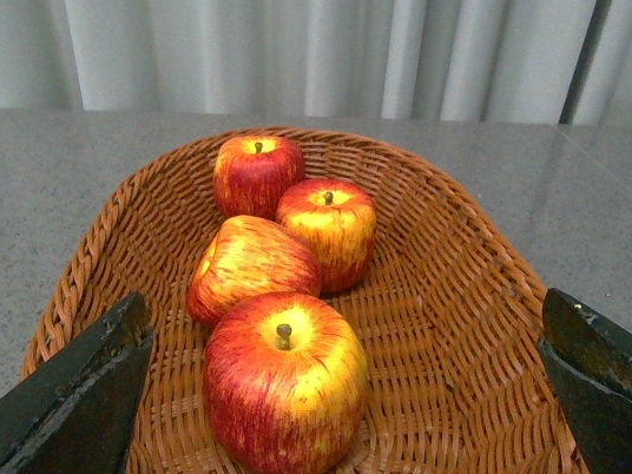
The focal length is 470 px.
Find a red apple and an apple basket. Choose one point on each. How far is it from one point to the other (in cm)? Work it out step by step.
Red apple: at (256, 168), depth ~ 32.6 cm
Apple basket: at (442, 311), depth ~ 28.3 cm
Gap across the image ~ 14.6 cm
Depth gap = 32.6 - 28.3 = 4.3 cm
Straight-line distance = sqrt(gap across the image**2 + depth gap**2) = sqrt(14.6**2 + 4.3**2) = 15.2 cm
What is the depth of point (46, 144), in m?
0.54
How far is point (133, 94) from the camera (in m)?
0.65
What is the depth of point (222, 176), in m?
0.34
